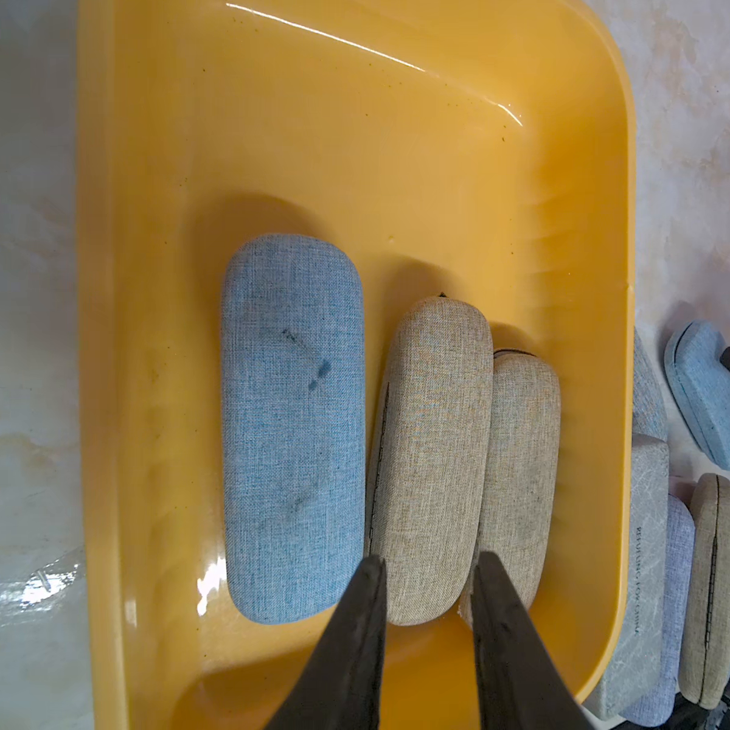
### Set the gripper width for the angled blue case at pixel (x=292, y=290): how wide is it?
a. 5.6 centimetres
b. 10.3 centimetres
a

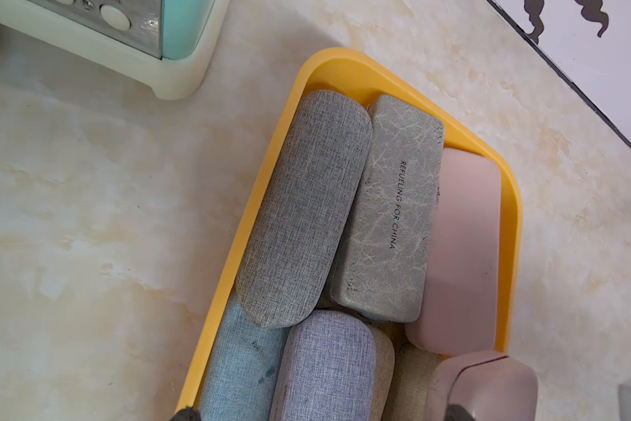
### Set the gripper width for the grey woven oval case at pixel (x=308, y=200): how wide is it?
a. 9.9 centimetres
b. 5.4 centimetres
b

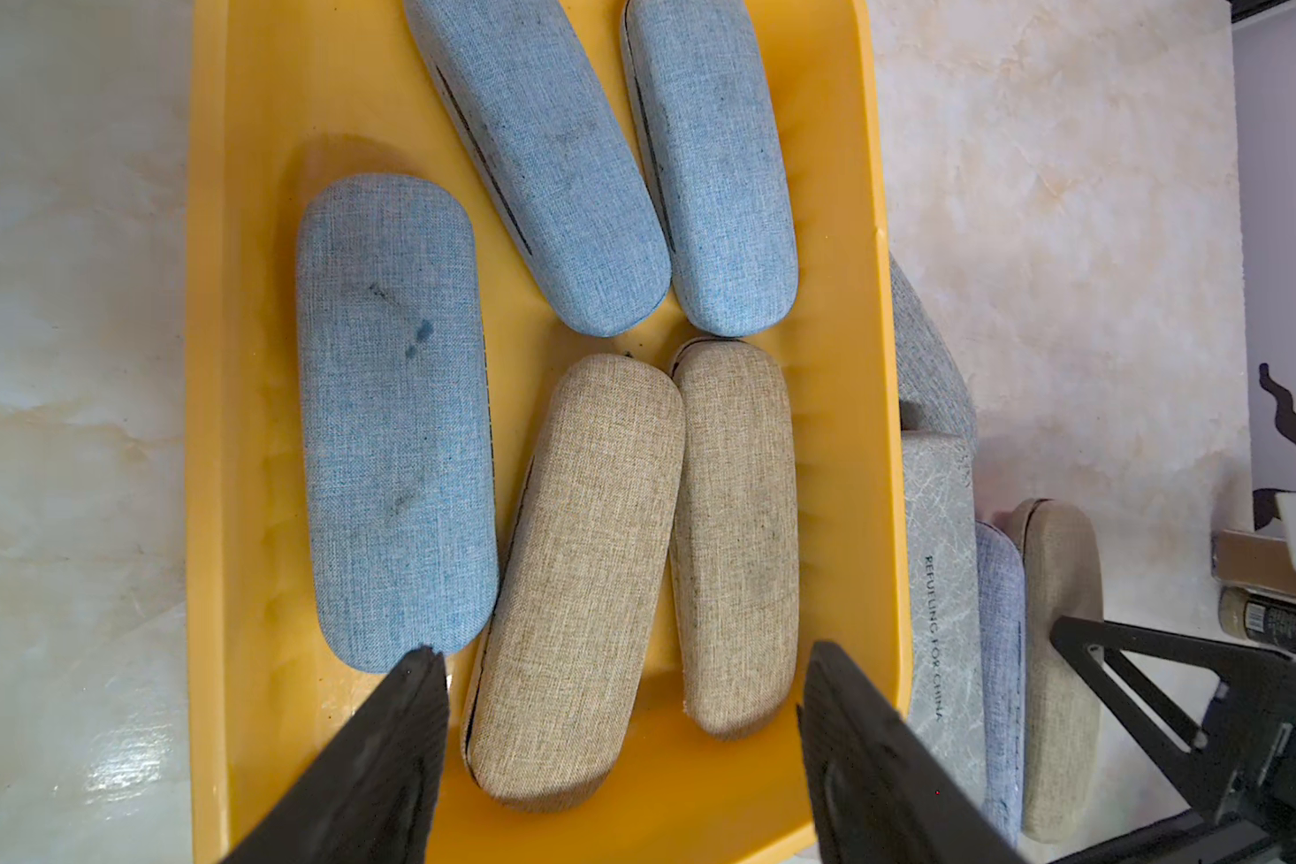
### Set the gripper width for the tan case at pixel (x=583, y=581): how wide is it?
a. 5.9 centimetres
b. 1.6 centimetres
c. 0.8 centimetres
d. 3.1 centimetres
a

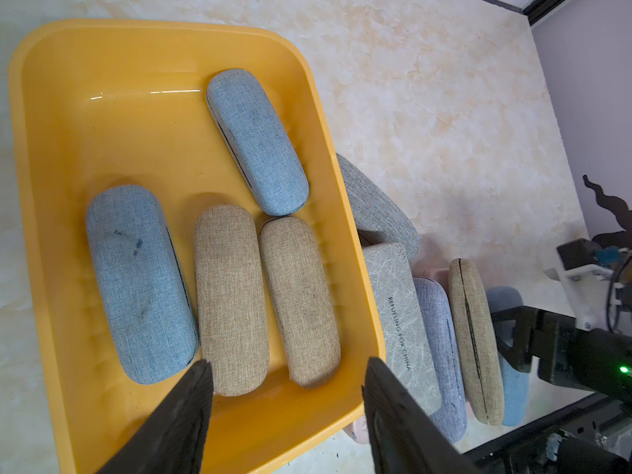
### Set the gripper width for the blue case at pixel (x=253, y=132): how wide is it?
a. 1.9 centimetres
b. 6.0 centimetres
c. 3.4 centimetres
b

